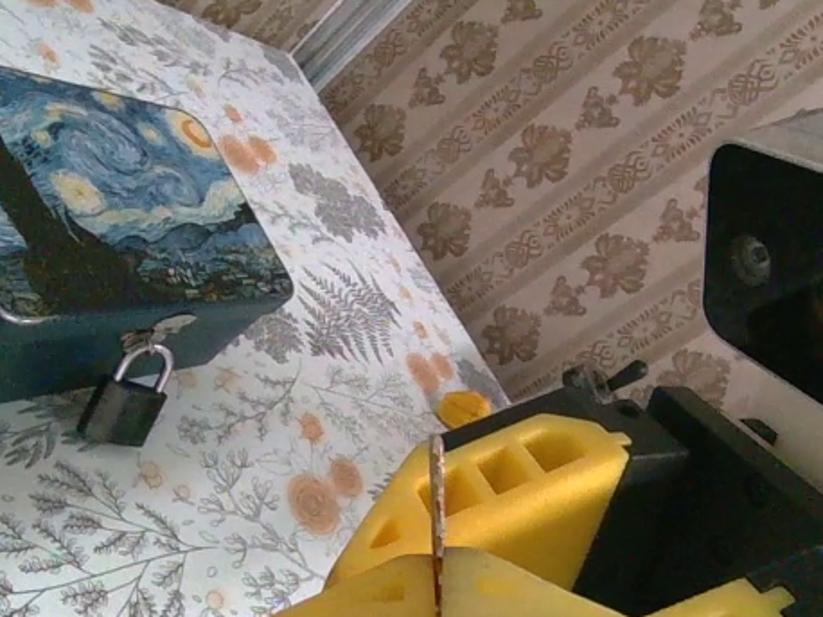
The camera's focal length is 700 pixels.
Operator: What's the biggest dimension of the small dark padlock (cm)? No need to be exact. Use a full sentence.
Robot: Taking its longest dimension, the small dark padlock measures about 5 cm.
Operator: Confirm or deny: the small dark padlock is wider than 4 cm.
Robot: No.
Operator: Camera-to-small dark padlock range (cm)? No need to be exact. Use a full sentence.
Robot: From the viewpoint of this photo, the small dark padlock is 32 cm away.
